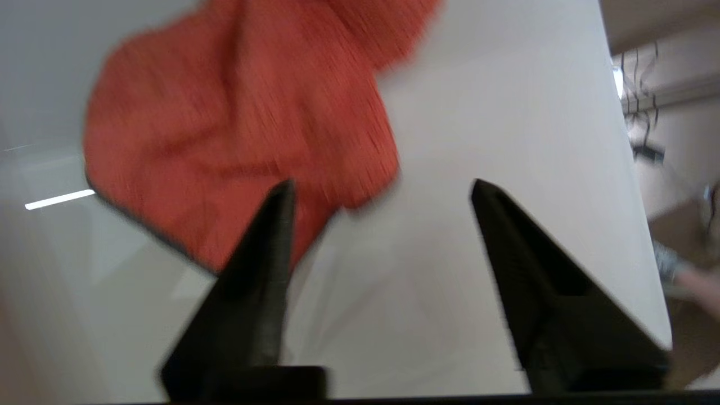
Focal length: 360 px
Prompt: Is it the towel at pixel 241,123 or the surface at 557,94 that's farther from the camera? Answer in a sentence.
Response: My answer is the surface at 557,94.

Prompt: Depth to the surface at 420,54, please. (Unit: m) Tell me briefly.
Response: About 0.211 meters from the camera.

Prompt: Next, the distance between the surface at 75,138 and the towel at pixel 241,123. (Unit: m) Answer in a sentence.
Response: The distance is about 0.080 meters.

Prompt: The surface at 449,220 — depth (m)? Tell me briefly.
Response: Approximately 0.219 meters.

